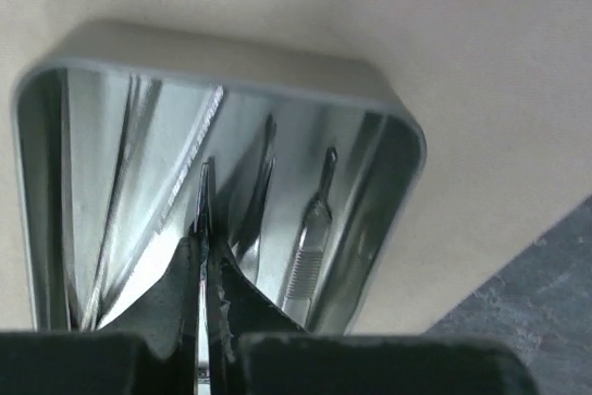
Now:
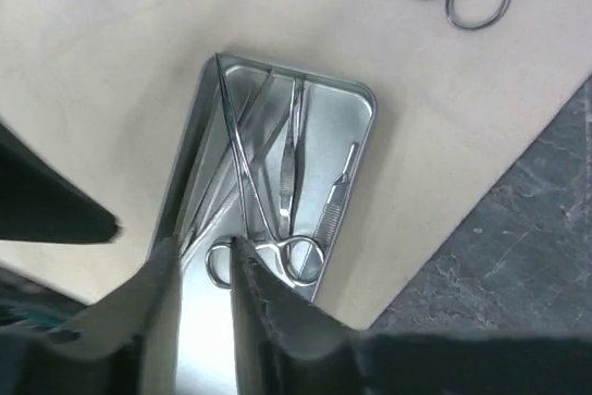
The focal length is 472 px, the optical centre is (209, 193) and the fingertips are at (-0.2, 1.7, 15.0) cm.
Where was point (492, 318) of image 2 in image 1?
[538, 330]
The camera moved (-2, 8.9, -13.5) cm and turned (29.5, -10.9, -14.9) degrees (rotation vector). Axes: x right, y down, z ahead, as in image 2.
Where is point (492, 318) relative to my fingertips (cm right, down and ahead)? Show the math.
In image 1: (538, 330)
Lens distortion: small
Corrected for the turn = (538, 330) rotated by (-29.5, 10.9, 14.9) degrees = (801, 955)
Disparity in y = 955 - 318 = 637 px
Pixels from centre = 955 - 193 = 762 px
Depth = (focal length * move down - pixels from centre * move ahead) / disparity = (472 * 8.9 - 762 * (-13.5)) / 637 = (4200.8 - (-10287)) / 637 = 14487.8 / 637 = 22.7 cm
Right of the camera = (x - centre x) * depth / focal length = (492 - 209) * 22.7 / 472 = 13.6 cm
Down from the camera = (y - centre y) * depth / focal length = (318 - 193) * 22.7 / 472 = 6.0 cm
Offset = (right, down, depth) - fingertips = (13.6, 6.0, 22.7) - (-0.2, 1.7, 15.0) = (13.8, 4.3, 7.7) cm
Would closing now pinch that exact spot? no
